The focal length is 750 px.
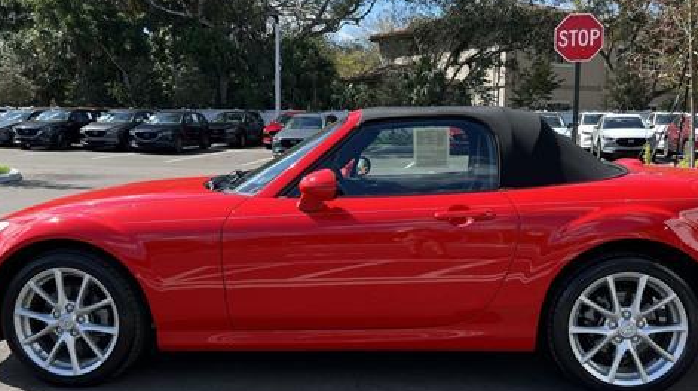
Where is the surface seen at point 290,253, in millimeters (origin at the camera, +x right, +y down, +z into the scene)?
(-302, 299, 3882)

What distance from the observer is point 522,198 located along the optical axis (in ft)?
12.9

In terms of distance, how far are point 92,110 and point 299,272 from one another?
28410 millimetres

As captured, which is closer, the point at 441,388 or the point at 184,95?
the point at 441,388

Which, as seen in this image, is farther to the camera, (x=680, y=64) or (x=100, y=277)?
(x=680, y=64)

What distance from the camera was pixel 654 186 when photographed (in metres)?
4.03

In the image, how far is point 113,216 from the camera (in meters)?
4.07

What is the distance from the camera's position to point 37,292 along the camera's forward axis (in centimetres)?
411

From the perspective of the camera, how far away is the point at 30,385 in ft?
13.8

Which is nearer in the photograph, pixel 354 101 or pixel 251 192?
pixel 251 192

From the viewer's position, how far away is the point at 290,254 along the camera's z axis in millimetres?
3883

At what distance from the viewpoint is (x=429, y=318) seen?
3921 millimetres

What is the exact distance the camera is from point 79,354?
13.8 ft

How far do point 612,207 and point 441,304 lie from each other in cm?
102

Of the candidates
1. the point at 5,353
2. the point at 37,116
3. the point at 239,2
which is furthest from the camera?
the point at 239,2

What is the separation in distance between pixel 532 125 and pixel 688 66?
953cm

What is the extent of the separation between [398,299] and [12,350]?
2.16 m

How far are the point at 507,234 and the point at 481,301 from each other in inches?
14.8

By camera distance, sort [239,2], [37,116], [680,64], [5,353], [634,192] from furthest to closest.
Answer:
[239,2], [37,116], [680,64], [5,353], [634,192]

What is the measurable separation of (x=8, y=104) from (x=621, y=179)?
43441 mm

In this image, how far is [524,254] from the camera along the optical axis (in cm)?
384

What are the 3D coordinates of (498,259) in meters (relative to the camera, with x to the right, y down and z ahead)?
(0.77, 0.33, 3.85)

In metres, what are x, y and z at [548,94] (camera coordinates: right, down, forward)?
(11.83, -5.97, 44.57)
